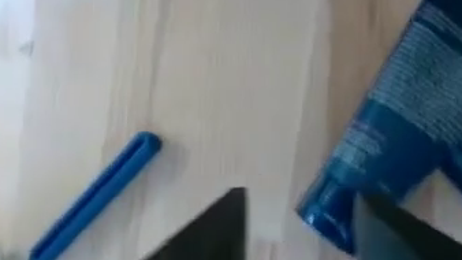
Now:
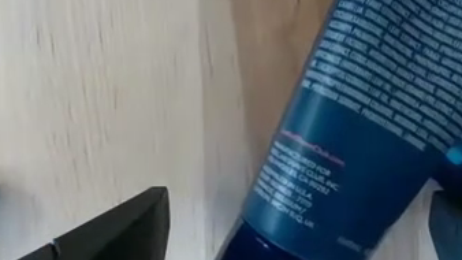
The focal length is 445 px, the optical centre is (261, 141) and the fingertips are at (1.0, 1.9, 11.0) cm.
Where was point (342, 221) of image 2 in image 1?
[382, 171]
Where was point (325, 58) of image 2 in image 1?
[382, 81]
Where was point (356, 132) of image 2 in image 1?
[395, 123]
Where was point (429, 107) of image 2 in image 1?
[442, 116]
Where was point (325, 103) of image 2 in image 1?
[380, 106]
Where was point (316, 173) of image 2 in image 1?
[370, 143]
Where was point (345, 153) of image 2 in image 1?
[387, 133]
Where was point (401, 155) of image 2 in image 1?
[421, 140]
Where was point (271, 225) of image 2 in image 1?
[340, 172]
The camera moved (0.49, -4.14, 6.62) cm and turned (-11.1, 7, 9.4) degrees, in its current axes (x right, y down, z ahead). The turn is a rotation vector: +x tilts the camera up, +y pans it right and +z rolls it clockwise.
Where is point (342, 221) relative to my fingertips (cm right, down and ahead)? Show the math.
Same point in image 1: (382, 171)
Lens distortion: small
Without the rotation = (382, 171) rotated by (11.1, -7, -9.4) degrees = (322, 70)
Shift in y = 70 - 221 = -151 px
Pixels from centre = 70 - 141 = -71 px
Depth = (focal length · move down - pixels from centre · move ahead) / shift = (445 · (-4.14) - (-71) · 6.62) / (-151) = (-1842.3 - (-470.02)) / (-151) = -1372.28 / (-151) = 9.1 cm
Right of the camera = (x - centre x) · depth / focal length = (342 - 261) · 9.1 / 445 = 1.7 cm
Down from the camera = (y - centre y) · depth / focal length = (221 - 141) · 9.1 / 445 = 1.6 cm
From the fingertips = (right, down, depth) - fingertips = (1.7, 1.6, 9.1) - (1.0, 1.9, 11.0) = (0.7, -0.3, -1.9) cm
Between the fingers? yes
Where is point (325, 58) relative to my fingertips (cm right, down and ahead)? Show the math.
Same point in image 1: (382, 81)
Lens distortion: small
Without the rotation = (382, 81) rotated by (11.1, -7, -9.4) degrees = (311, -23)
Shift in y = -23 - 58 = -81 px
Pixels from centre = -23 - 141 = -164 px
Depth = (focal length · move down - pixels from centre · move ahead) / shift = (445 · (-4.14) - (-164) · 6.62) / (-81) = (-1842.3 - (-1085.68)) / (-81) = -756.62 / (-81) = 9.3 cm
Right of the camera = (x - centre x) · depth / focal length = (325 - 261) · 9.3 / 445 = 1.3 cm
Down from the camera = (y - centre y) · depth / focal length = (58 - 141) · 9.3 / 445 = -1.7 cm
From the fingertips = (right, down, depth) - fingertips = (1.3, -1.7, 9.3) - (1.0, 1.9, 11.0) = (0.3, -3.6, -1.7) cm
Between the fingers? no
